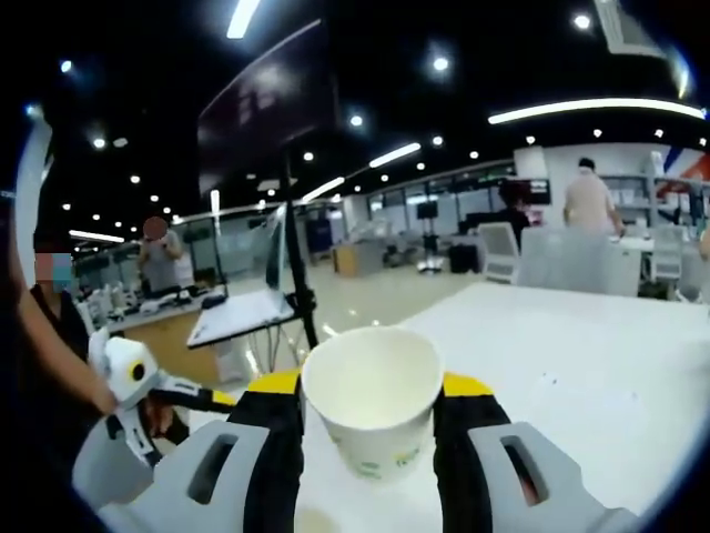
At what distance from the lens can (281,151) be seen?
1.518ft

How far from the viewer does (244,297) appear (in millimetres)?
714

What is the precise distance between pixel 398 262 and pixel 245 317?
5.431 metres

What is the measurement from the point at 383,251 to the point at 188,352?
16.155ft

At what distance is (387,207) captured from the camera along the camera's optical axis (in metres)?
5.541

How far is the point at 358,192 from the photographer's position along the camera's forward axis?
556.7 cm

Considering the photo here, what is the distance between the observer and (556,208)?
11.074 ft

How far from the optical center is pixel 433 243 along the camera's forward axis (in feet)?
17.658

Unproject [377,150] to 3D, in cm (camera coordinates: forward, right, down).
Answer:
(451.3, 24.2, -252.6)

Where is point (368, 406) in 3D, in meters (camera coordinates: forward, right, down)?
(0.088, 0.001, 0.058)

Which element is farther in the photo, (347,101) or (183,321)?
(347,101)

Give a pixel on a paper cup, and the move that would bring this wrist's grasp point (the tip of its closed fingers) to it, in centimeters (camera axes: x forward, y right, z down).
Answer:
[373,402], offset (-3.8, -0.8, 0.1)

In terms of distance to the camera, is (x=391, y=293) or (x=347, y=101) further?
(x=391, y=293)

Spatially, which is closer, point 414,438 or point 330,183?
point 414,438

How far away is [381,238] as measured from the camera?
5727 mm

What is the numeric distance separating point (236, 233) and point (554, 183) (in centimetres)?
747.4

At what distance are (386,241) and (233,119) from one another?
535.3 centimetres

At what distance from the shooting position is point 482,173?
4.607 meters
